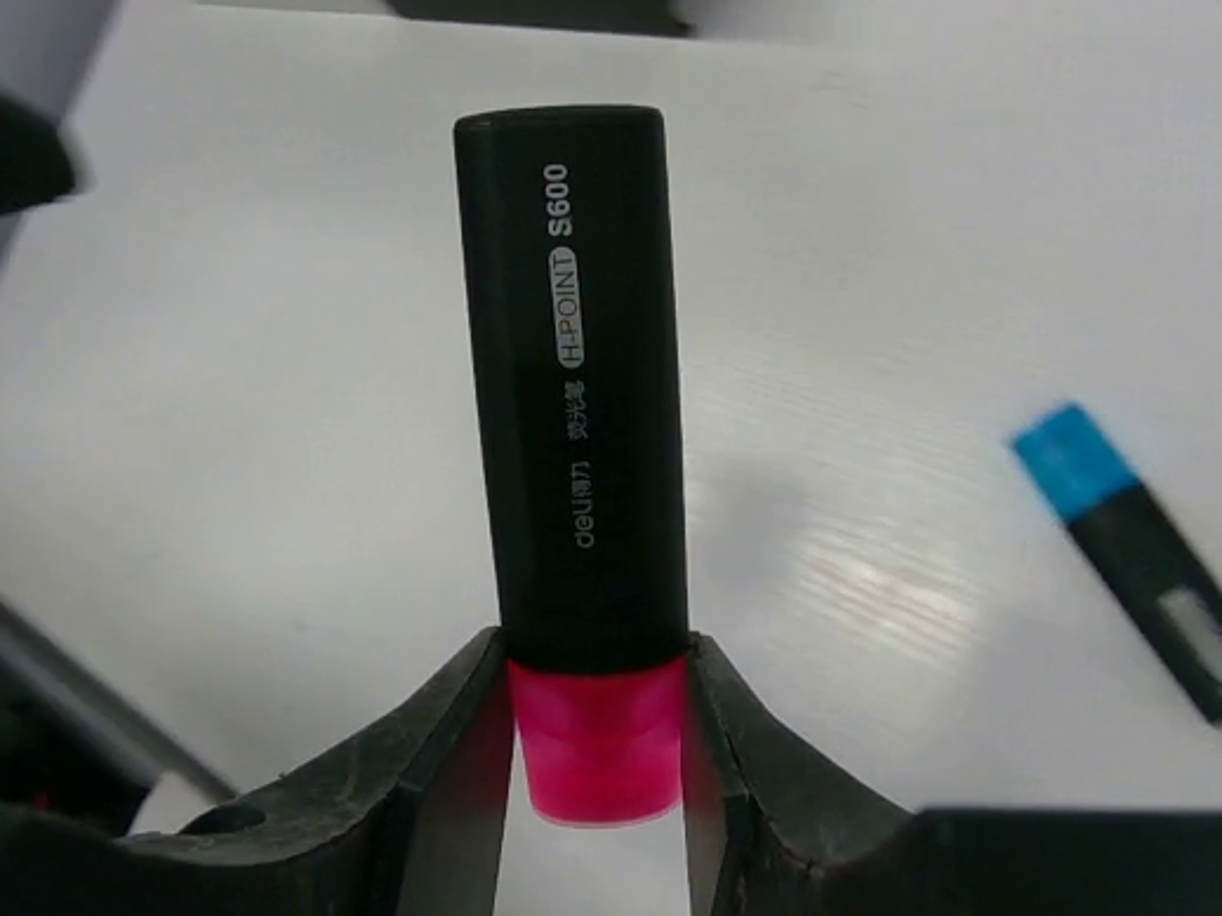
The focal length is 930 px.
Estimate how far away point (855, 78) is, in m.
0.367
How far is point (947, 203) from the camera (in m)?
0.339
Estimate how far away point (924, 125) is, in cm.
35.0
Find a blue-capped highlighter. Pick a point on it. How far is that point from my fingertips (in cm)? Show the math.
Where the fingertips would meet: at (596, 654), depth ≈ 14.9 cm
Blue-capped highlighter: at (1100, 500), depth ≈ 28.2 cm
Ahead = object depth - fingertip depth = 28.2 - 14.9 = 13.3 cm
Right of the fingertips ≈ 14.9 cm
Down from the fingertips ≈ -3.0 cm
Total distance = √(ahead² + right² + down²) = √(13.3² + 14.9² + (-3.0)²) = 20.2 cm
